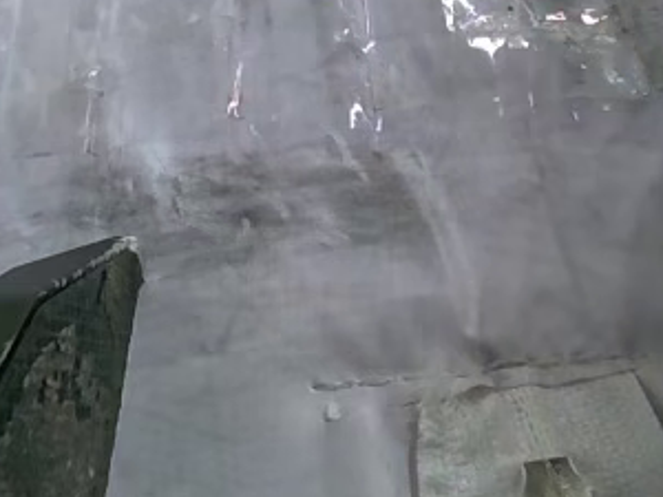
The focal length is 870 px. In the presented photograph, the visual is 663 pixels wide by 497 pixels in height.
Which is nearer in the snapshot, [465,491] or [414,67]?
[465,491]

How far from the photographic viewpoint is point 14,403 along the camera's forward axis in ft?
0.224

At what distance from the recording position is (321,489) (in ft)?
0.311

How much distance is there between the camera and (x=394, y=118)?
12.1cm

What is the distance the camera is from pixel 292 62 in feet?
0.425

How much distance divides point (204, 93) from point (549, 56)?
0.166 feet

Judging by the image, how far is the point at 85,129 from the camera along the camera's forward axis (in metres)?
0.125

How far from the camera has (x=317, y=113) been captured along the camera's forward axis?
4.85 inches

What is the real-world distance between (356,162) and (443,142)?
12 mm

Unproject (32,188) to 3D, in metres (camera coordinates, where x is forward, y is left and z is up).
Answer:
(0.120, 0.041, 0.008)

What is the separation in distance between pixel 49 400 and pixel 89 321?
12 mm

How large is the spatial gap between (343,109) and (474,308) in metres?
0.036

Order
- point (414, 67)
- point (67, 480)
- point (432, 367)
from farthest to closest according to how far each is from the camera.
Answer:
point (414, 67), point (432, 367), point (67, 480)

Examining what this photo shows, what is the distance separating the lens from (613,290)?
10.5 centimetres

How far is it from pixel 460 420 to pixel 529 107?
0.047 meters

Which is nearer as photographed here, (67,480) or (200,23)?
(67,480)

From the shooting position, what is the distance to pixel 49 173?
121 mm

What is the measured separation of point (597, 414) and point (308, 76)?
2.48 inches

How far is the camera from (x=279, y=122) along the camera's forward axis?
12.3 centimetres

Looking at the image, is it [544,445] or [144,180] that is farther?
[144,180]

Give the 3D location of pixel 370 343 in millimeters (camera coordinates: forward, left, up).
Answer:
(104, -5, -11)

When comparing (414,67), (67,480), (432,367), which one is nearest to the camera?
(67,480)

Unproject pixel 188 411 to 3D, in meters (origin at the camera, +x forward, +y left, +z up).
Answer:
(0.101, 0.016, -0.018)
